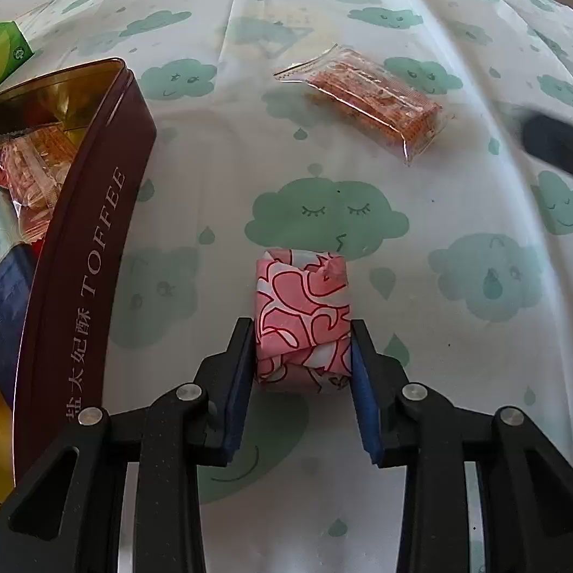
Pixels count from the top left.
Against the pink candy, in depth from the camera, the orange pack is farther.
the toffee tin at 84,268 is the destination; in depth from the camera, the orange pack goes closer
The pink candy is the target; the vertical direction the orange pack needs to travel in the image is down.
